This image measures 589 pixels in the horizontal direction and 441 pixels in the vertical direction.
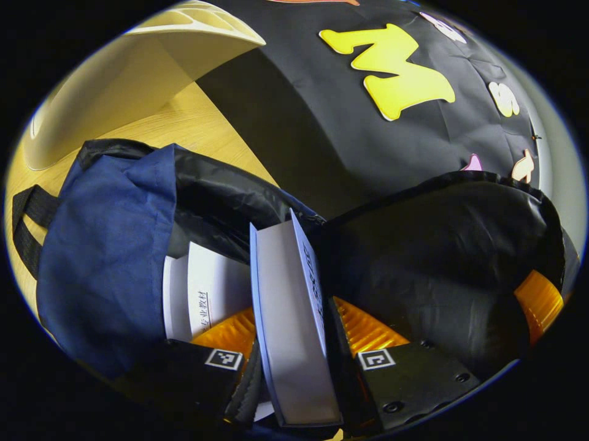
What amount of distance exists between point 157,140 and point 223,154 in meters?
0.16

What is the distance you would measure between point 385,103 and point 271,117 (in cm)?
27.6

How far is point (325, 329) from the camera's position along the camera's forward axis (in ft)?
0.34

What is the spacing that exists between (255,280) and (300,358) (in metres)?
0.06

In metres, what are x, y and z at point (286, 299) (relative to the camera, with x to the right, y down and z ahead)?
(-0.005, 0.053, 0.106)

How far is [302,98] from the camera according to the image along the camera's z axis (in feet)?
1.14

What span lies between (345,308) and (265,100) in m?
0.45

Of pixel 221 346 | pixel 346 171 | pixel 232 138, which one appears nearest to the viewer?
pixel 221 346

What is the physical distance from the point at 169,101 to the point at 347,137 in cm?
38.4

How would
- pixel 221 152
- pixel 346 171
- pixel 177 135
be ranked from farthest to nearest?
pixel 346 171
pixel 221 152
pixel 177 135

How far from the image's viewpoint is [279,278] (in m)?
0.12

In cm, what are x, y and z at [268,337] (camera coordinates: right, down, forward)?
(-1.6, 7.7, 9.3)

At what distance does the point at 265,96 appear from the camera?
1.131 feet

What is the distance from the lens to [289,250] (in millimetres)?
127

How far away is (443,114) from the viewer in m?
0.34

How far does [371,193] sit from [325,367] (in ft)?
1.59

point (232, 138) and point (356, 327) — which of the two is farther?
point (232, 138)

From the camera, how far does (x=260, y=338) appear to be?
9.0 cm

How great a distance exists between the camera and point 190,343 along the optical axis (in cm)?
6.6

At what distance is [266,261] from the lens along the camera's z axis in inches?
4.95

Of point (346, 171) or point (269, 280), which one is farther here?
point (346, 171)

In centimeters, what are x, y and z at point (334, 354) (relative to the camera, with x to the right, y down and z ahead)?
(2.1, 8.2, 8.0)

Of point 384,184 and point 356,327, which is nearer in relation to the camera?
point 356,327
